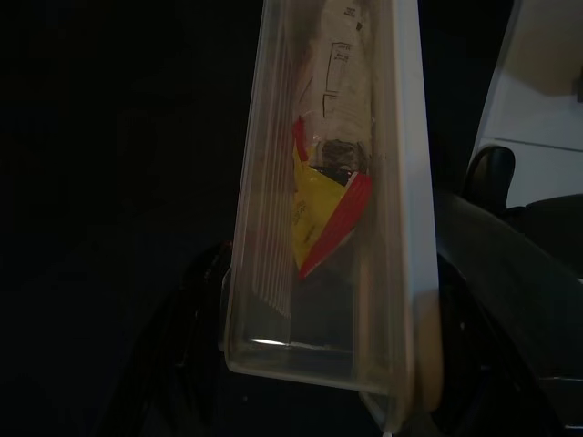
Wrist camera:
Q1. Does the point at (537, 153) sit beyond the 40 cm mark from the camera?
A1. yes

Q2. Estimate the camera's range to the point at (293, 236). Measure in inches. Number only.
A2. 5.1

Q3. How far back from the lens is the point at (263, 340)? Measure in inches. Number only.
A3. 4.4

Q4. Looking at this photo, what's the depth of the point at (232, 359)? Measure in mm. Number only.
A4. 100

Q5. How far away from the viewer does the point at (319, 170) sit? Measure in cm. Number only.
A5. 13.3

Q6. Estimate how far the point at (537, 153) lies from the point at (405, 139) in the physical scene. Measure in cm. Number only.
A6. 63.6

